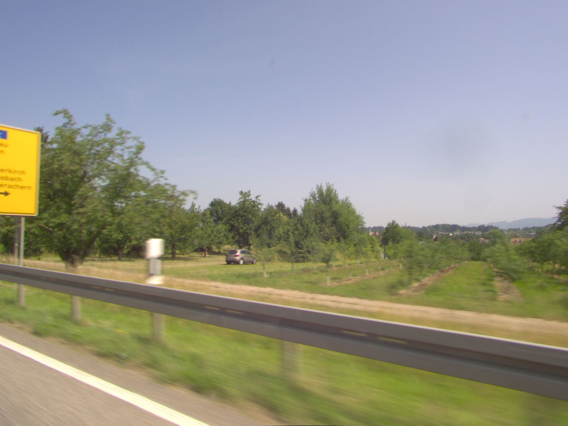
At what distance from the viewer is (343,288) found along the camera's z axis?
19.7 metres

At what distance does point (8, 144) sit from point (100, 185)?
18.3 feet

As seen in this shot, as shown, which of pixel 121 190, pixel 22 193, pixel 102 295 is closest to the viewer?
pixel 102 295

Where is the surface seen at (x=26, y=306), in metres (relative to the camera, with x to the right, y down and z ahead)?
(-4.54, 1.60, 6.41)

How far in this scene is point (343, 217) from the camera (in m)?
54.9

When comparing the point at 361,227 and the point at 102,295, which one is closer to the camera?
the point at 102,295

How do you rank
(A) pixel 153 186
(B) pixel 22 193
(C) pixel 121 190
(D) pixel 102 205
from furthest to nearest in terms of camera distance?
(A) pixel 153 186 > (C) pixel 121 190 > (D) pixel 102 205 > (B) pixel 22 193

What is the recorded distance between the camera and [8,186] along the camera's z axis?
1122 centimetres

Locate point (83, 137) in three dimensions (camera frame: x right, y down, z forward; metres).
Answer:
(-8.45, -3.06, 15.30)

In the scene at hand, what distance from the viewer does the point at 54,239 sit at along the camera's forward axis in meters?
14.8

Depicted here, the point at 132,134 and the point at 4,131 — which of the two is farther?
the point at 132,134

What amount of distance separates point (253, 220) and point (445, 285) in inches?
1302

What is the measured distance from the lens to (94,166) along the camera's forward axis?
17330 millimetres

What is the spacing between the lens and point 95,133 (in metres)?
15.4

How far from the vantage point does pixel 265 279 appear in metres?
21.6

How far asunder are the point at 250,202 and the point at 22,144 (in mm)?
45097

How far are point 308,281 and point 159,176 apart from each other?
1178cm

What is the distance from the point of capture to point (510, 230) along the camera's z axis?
53.3 feet

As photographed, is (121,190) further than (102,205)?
Yes

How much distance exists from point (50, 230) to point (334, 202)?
153 ft

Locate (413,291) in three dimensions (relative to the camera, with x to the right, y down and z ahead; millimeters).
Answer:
(7518, 4418, 19820)

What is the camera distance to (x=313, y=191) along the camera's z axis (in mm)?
61047

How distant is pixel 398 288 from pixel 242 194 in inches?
1455
